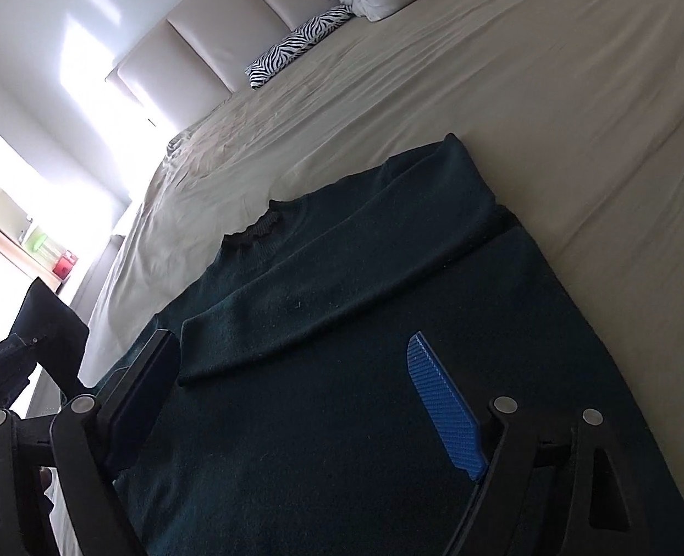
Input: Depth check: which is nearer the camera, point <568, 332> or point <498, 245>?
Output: Point <568, 332>.
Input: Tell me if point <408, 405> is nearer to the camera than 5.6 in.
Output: No.
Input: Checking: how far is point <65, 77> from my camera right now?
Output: 50.5 in.
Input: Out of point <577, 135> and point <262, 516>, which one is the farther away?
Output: Point <577, 135>.
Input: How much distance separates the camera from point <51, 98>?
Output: 52.4 in.
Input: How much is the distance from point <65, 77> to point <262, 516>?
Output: 94.2 in.
